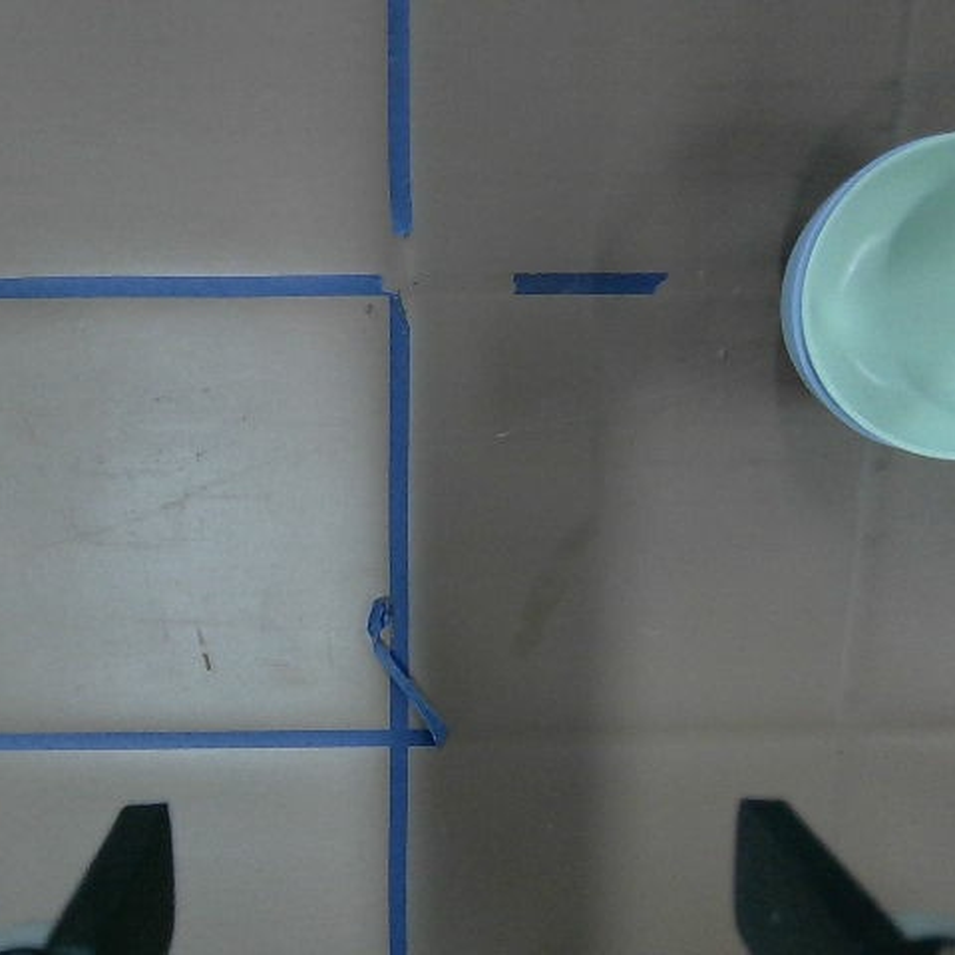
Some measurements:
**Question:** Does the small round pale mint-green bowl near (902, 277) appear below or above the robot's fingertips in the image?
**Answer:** Above.

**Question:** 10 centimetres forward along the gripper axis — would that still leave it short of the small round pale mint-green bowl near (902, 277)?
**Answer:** Yes.

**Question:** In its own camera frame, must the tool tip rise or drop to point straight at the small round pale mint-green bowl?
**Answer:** Up.

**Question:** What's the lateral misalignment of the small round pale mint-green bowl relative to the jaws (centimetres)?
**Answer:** Right: 23 centimetres.

